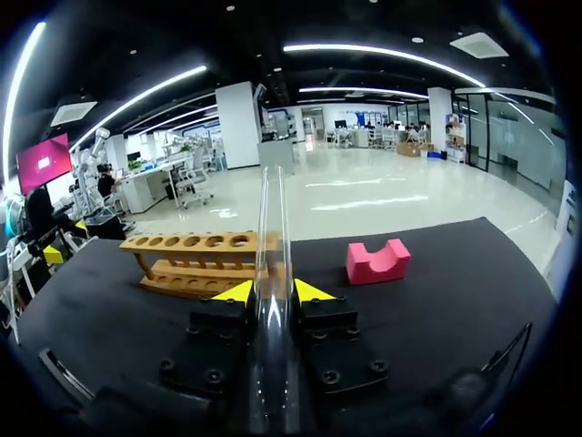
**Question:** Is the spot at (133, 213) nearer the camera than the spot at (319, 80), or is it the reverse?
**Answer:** It's the spot at (133, 213).

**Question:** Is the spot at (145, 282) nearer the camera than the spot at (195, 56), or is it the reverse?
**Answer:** It's the spot at (145, 282).

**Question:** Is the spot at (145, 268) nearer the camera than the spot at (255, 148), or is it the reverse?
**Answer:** It's the spot at (145, 268).

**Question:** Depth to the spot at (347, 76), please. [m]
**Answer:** Roughly 4.12 m.

